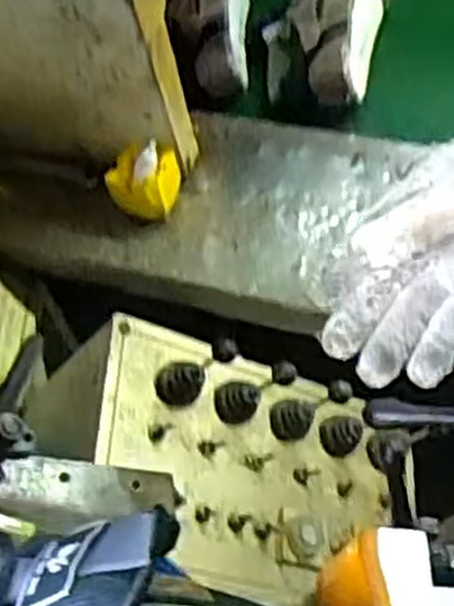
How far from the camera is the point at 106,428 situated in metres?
0.718

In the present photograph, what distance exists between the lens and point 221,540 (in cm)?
72.0

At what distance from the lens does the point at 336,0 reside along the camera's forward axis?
1.054m

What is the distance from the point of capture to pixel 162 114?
35.94 inches

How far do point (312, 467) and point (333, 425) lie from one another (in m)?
0.047

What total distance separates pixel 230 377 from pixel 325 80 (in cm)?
41.7

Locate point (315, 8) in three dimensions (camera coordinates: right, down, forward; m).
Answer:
(0.105, -0.344, 1.051)

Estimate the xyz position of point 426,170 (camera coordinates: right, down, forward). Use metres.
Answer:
(0.101, -0.066, 0.443)

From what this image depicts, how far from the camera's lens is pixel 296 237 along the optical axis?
914 mm

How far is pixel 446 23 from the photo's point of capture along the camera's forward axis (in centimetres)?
108.3

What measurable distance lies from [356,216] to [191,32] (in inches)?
13.60

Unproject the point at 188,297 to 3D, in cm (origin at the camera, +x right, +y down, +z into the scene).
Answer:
(-4.0, -0.5, 92.7)

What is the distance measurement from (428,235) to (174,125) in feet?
1.836

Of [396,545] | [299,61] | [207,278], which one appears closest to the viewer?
[396,545]

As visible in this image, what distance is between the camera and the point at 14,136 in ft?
3.290

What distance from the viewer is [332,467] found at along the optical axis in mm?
808

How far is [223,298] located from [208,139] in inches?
8.57

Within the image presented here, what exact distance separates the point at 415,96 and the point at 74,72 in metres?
0.398

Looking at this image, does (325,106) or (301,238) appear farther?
(325,106)

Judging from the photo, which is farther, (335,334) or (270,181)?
(270,181)

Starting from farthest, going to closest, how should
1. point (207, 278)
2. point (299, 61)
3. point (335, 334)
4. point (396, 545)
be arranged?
point (299, 61) > point (207, 278) > point (335, 334) > point (396, 545)

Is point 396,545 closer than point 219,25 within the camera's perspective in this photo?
Yes

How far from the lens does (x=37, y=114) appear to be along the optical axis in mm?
966
